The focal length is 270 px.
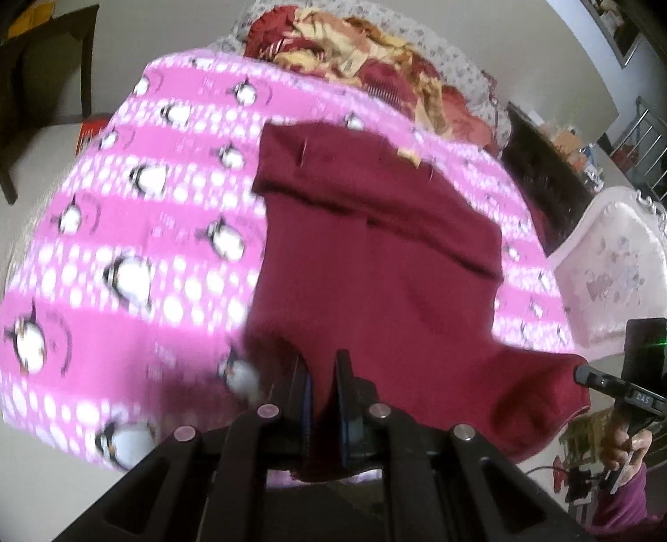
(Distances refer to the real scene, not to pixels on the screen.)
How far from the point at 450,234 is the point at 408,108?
680mm

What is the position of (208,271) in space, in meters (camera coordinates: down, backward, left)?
(-0.001, -0.239, 0.119)

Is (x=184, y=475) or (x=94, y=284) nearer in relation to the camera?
(x=184, y=475)

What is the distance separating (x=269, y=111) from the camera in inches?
14.53

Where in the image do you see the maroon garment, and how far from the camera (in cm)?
(372, 273), 30.5 cm

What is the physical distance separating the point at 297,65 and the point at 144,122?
0.364 m

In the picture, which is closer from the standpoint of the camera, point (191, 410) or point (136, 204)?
point (191, 410)

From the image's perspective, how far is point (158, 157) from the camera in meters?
0.270

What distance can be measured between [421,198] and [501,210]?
32.7 cm

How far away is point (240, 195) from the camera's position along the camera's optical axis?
303 mm

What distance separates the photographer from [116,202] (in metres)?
0.219

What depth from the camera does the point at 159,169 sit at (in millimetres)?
264

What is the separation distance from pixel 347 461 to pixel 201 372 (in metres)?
0.173

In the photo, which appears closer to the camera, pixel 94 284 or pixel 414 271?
pixel 94 284

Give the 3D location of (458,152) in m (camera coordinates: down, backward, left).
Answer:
(-0.344, -0.668, -0.359)

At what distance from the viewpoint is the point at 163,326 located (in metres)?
0.194

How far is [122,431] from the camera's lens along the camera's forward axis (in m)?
0.124

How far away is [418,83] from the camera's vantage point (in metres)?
0.791
